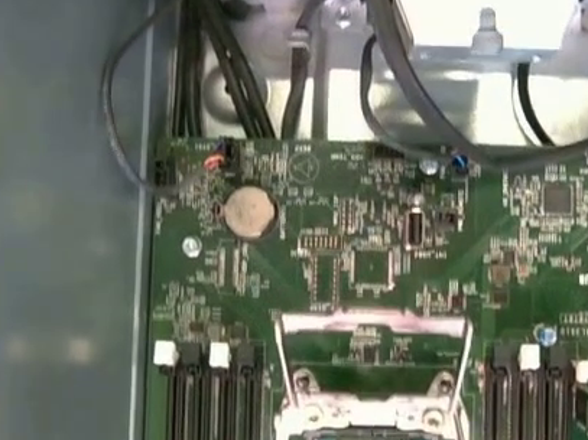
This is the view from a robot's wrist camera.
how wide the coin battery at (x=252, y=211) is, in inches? 0.8 in
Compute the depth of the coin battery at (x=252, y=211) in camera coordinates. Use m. 0.225 m
